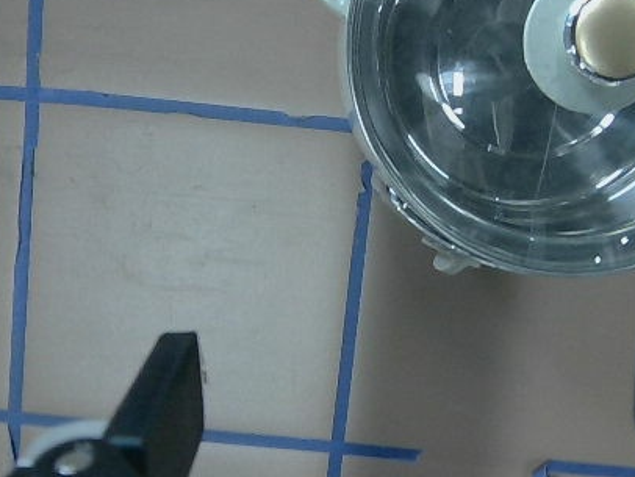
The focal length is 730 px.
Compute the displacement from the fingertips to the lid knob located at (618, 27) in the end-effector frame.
0.09 m to the right, 0.07 m up and 0.18 m forward, relative to the hand.
